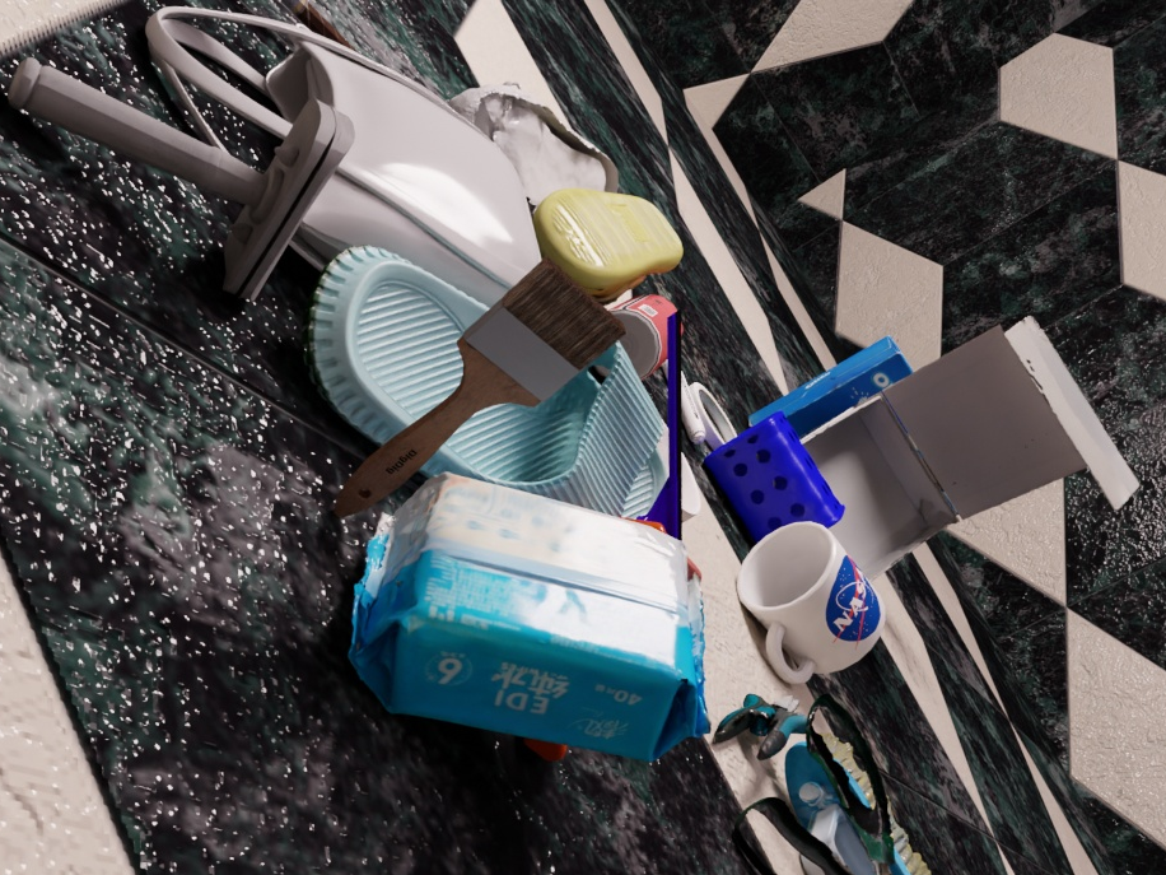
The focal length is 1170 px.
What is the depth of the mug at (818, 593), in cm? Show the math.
Edge pixels: (776, 528), (842, 670)
True size across the view ≈ 12.8 cm
Size in the image = √((842 − 776)² + (670 − 528)²) = 157 px
Depth = focal length × true size / size in the image = 1170 × 12.8 / 157 = 95.4 cm
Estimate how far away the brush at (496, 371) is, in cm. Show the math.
Edge pixels: (338, 517), (587, 294)
True size across the view ≈ 13.2 cm
Size in the image = √((587 − 338)² + (517 − 294)²) = 334 px
Depth = focal length × true size / size in the image = 1170 × 13.2 / 334 = 46.2 cm
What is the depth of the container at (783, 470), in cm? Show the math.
Edge pixels: (761, 420), (829, 527)
True size across the view ≈ 12.0 cm
Size in the image = √((829 − 761)² + (527 − 420)²) = 127 px
Depth = focal length × true size / size in the image = 1170 × 12.0 / 127 = 110.6 cm
